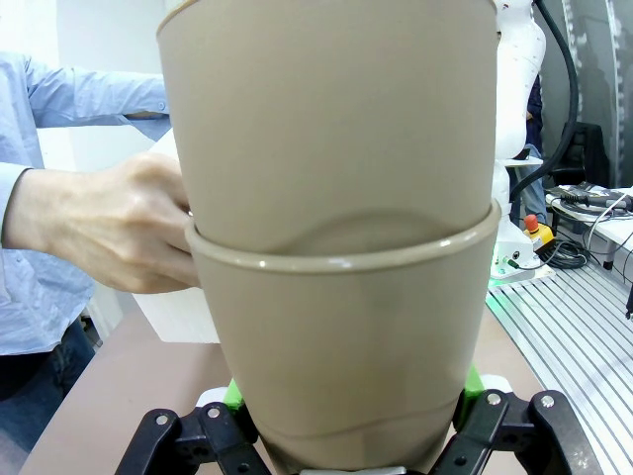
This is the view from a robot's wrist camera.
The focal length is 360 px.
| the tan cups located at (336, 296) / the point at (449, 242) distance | 2.3 cm |
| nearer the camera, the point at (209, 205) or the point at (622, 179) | the point at (209, 205) |
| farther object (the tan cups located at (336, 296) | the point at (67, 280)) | the point at (67, 280) |
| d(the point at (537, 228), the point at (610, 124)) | 252.1 cm |
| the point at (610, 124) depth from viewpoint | 218.9 cm |
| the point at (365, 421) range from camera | 7.5 cm |
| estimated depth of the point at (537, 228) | 84.7 cm |
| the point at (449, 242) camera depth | 6.4 cm |
